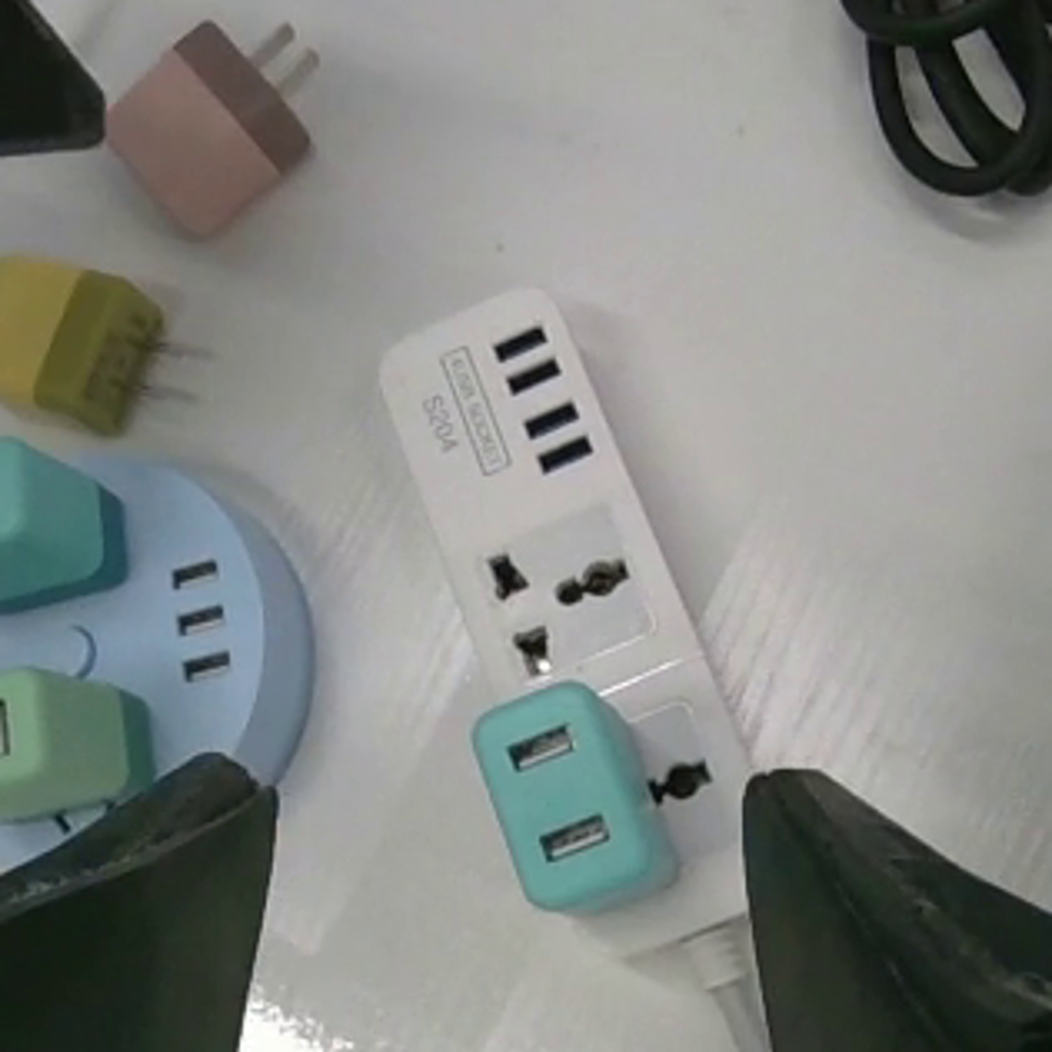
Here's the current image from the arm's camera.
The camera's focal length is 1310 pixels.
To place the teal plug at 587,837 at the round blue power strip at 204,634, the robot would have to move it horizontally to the left in the image.
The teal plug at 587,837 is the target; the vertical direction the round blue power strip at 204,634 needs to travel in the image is down.
